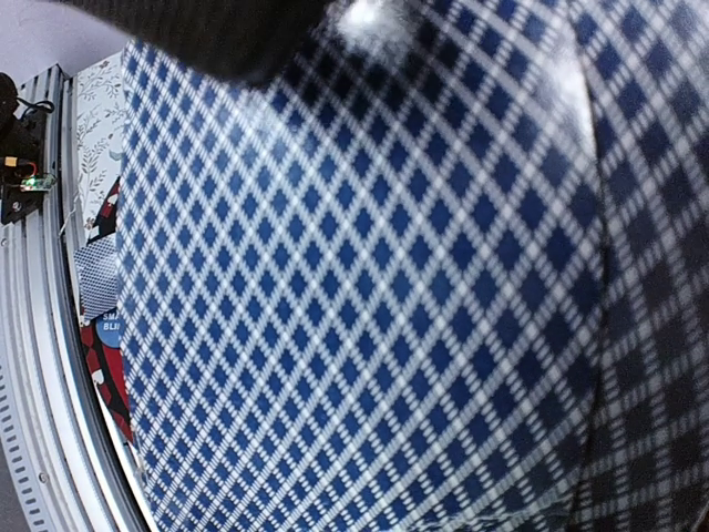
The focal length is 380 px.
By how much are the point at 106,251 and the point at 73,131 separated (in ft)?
0.740

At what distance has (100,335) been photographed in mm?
290

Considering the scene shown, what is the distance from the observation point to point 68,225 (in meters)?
0.337

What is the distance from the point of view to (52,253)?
0.321m

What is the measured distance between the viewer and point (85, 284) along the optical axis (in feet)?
0.995

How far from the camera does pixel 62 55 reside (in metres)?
0.439

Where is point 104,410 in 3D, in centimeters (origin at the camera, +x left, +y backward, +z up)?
(23.8, -28.4, -13.8)

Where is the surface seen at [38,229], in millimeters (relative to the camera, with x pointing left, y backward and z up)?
(370, -330, 40)

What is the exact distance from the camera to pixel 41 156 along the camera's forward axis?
14.36 inches

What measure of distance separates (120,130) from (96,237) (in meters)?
0.153

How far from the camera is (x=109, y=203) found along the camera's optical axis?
0.345 metres

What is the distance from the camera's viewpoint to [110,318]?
0.294m

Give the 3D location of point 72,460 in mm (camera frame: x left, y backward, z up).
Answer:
(262, -247, -181)

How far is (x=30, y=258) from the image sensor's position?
1.036 feet
